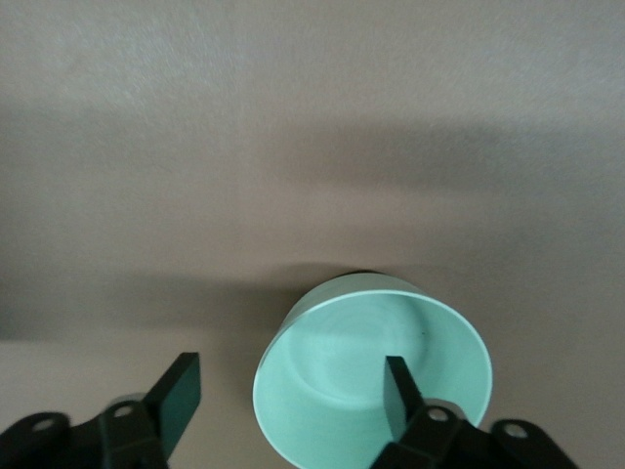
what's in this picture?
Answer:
a mint-green cup or bowl sits on a plain greyish-beige surface, with two black gripper fingers at the bottom of the view.
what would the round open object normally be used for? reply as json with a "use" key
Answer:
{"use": "holding food or drink"}
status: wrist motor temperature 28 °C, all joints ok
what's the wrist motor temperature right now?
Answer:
28 °c
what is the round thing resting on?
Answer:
it's on a plain, greyish-beige surface.
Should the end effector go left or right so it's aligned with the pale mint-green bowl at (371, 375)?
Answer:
Hmm, right.
